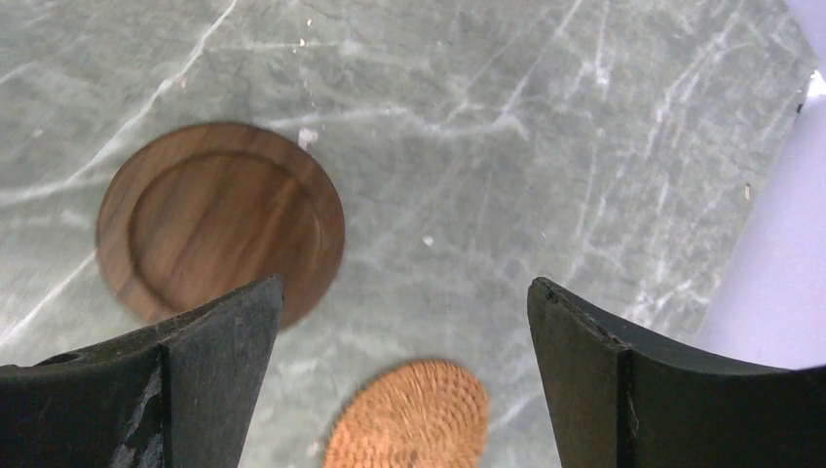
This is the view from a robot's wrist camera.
The distance separating the orange-brown coaster @ (x=414, y=419) from the fingertips is 4.3 in.
The dark brown coaster @ (x=222, y=214) lies ahead of the gripper tips, along the gripper axis, by 1.2 in.
Laterally, the dark brown coaster @ (x=222, y=214) lies away from the gripper tips by 2.8 in to the left.
